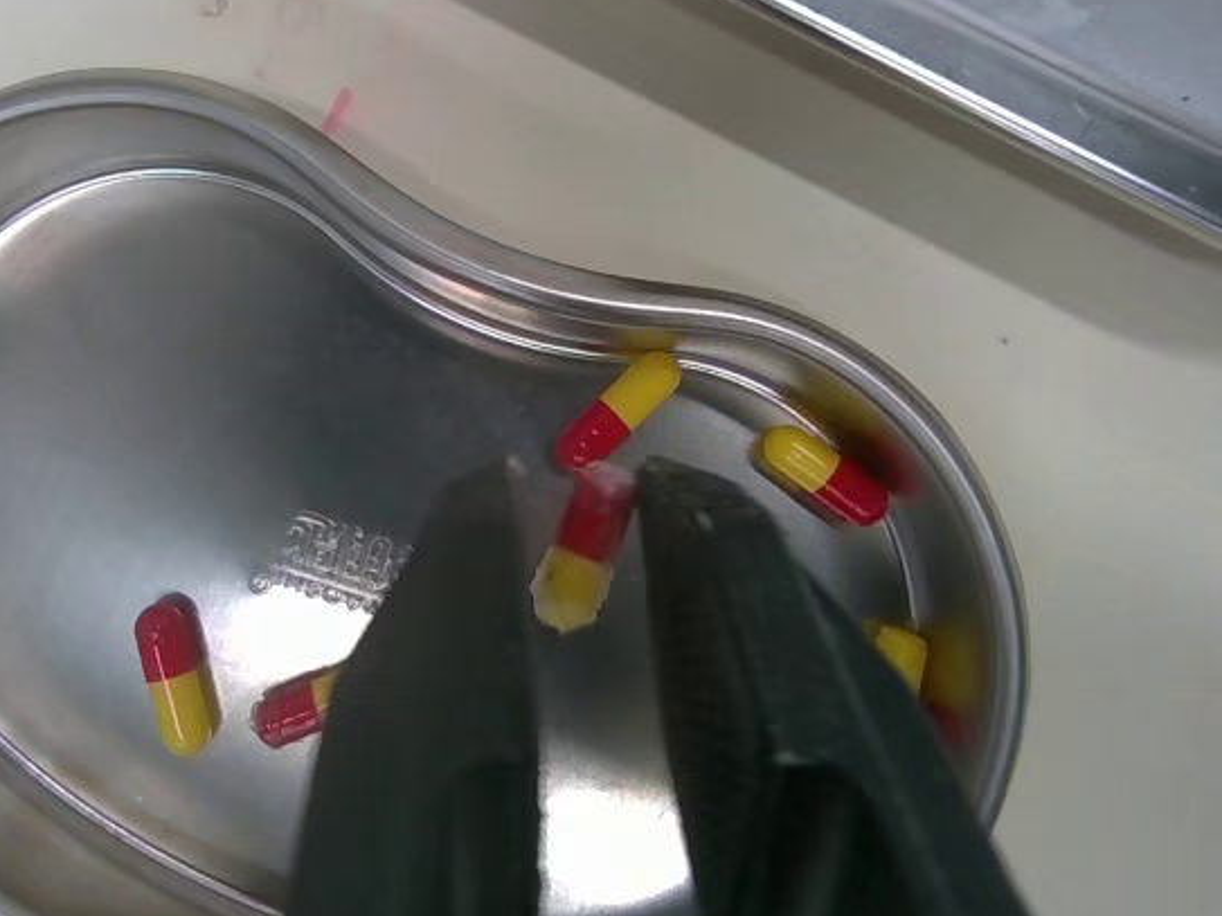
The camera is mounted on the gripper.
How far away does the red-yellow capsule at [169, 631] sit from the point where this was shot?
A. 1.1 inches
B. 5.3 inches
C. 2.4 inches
B
